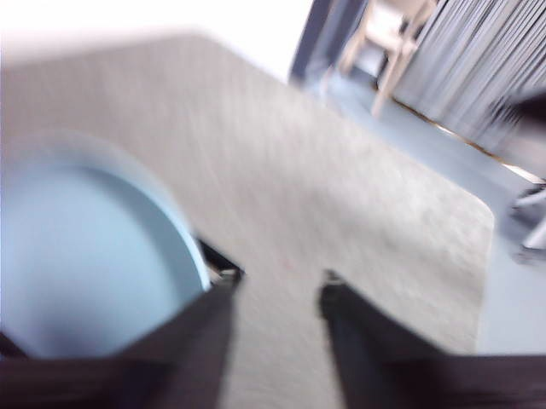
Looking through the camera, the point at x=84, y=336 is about 0.304 m away.
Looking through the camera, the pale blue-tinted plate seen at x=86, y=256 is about 0.298 m away.
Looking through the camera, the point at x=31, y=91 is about 0.619 m away.
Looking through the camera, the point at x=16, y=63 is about 0.641 m away.
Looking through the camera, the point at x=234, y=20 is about 0.995 m away.
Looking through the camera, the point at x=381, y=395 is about 0.080 m away.
